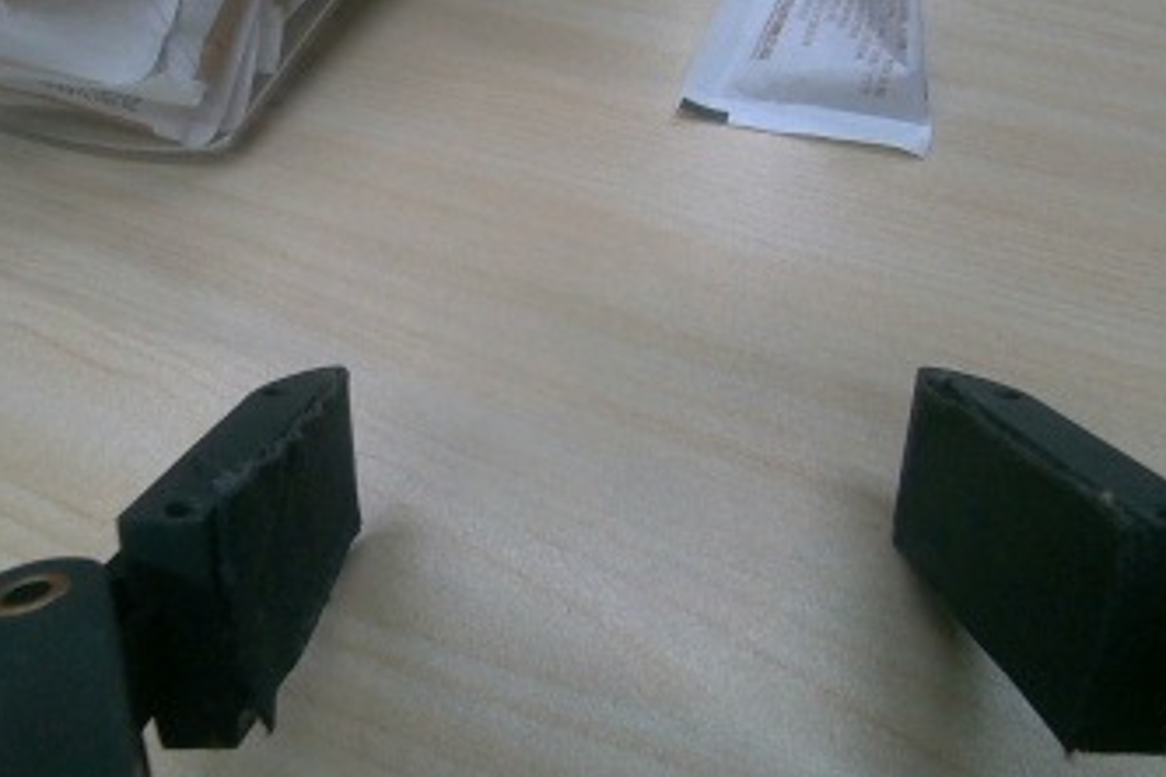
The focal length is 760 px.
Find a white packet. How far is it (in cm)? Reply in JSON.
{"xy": [807, 68], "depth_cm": 15.2}
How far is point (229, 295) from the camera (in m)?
0.132
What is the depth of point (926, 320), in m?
0.124
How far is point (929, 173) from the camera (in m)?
0.144
